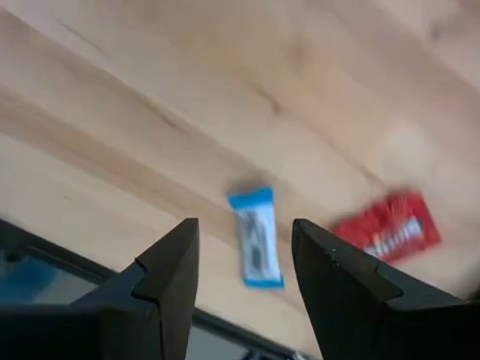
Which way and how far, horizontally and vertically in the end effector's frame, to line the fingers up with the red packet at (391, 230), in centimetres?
12.7 cm to the right, 7.7 cm down
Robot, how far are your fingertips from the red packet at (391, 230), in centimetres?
Approximately 20.6 cm
